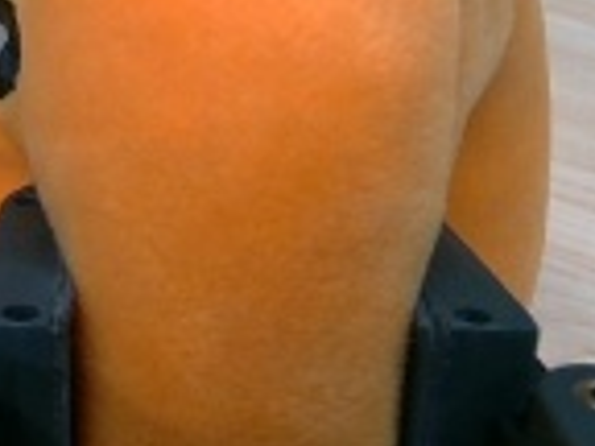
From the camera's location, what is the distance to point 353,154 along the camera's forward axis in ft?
0.235

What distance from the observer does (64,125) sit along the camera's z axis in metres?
0.076

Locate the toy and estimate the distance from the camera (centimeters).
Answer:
(233, 121), 7.0 centimeters

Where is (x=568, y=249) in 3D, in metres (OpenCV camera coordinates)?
(0.067, 0.007, 0.243)

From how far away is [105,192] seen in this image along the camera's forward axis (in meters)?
0.075

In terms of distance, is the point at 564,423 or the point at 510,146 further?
the point at 510,146

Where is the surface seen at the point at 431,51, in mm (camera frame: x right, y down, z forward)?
(10, -13, 73)

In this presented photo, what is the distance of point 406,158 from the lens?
0.242 ft

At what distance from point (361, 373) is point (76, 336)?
2.5 centimetres

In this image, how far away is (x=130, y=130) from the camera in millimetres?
73

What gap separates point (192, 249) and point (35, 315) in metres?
0.015

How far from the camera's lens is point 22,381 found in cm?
7.4

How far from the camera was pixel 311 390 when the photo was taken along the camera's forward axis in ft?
0.251

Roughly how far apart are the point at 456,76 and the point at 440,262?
20 mm

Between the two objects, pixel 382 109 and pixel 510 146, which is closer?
pixel 382 109

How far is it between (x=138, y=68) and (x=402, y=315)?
3.1 centimetres

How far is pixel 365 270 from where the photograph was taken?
0.247 feet
